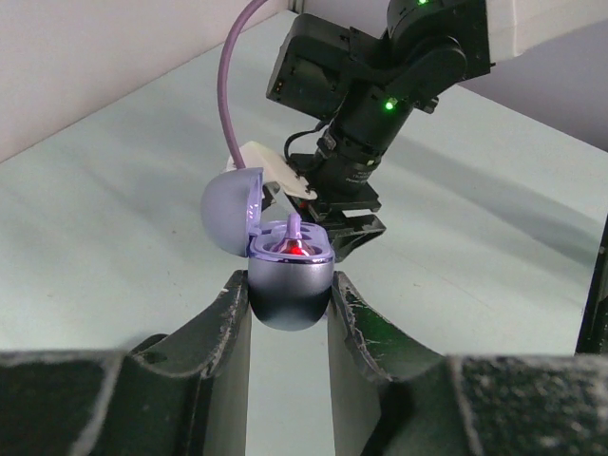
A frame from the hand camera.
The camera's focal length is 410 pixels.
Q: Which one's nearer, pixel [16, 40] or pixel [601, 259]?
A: pixel [16, 40]
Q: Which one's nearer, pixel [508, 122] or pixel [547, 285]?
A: pixel [547, 285]
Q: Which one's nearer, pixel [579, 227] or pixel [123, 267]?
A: pixel [123, 267]
